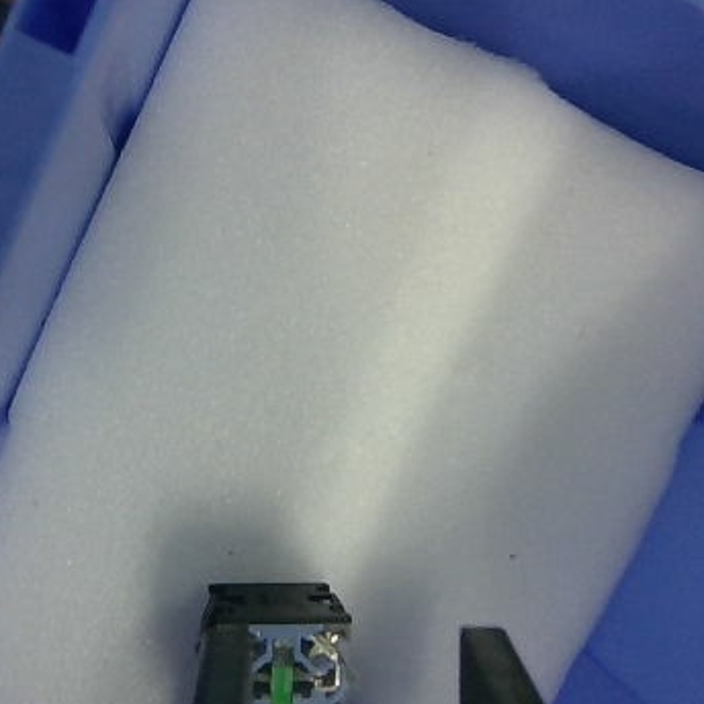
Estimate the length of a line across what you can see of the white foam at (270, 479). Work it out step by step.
Real span ≈ 17.0 cm
Opposite edges: (29, 370), (590, 624)
Apparent span = √((590 - 29)² + (624 - 370)²) = 616 px
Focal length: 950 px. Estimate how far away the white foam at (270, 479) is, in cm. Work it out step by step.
Distance = focal length · real span / apparent span = 950 · 17.0 / 616 = 26.2 cm
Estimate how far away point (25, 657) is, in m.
0.246
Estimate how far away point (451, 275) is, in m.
0.253
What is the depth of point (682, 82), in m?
0.238
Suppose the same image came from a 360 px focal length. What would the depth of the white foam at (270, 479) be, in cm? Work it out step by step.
Distance = focal length · real span / apparent span = 360 · 17.0 / 616 = 9.9 cm
